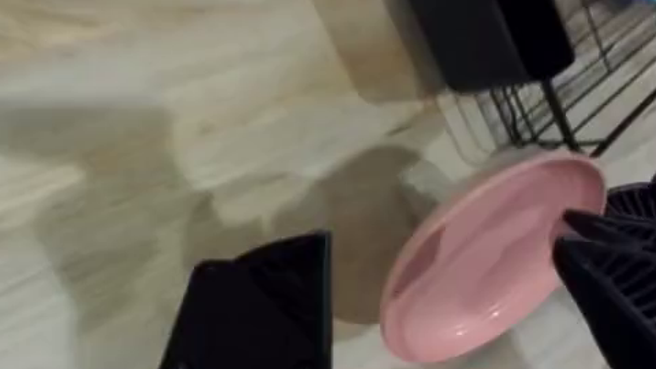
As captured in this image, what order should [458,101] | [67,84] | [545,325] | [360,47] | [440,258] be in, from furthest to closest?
[545,325] > [458,101] > [360,47] > [67,84] > [440,258]

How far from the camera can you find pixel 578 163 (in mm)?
276

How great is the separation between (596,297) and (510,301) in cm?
19.8

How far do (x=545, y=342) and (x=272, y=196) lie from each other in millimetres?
362

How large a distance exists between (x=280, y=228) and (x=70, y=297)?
0.518 feet

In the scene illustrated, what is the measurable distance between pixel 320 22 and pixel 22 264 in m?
0.287

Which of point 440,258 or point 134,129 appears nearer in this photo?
point 440,258

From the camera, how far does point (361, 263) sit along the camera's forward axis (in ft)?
1.443

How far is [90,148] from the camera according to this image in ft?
1.124

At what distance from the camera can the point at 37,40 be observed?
1.080 ft

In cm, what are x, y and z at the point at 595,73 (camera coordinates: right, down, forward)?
(31.6, -13.1, 59.2)

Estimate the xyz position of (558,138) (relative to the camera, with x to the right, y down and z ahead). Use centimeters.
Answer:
(25.8, -5.1, 55.8)

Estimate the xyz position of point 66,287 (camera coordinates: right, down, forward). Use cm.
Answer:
(-17.6, 7.0, 33.4)

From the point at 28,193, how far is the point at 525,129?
0.462 m

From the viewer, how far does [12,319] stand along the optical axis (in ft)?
1.050

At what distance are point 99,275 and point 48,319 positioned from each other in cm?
4.1

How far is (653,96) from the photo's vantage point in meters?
0.489

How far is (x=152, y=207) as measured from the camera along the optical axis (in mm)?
360

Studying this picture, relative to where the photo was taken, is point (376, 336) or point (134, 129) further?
point (376, 336)

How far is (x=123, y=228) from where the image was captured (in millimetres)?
351

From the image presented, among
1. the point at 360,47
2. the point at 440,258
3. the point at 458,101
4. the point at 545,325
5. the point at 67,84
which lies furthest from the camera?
the point at 545,325

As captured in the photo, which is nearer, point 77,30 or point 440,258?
point 440,258

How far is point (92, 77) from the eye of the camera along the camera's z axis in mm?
344
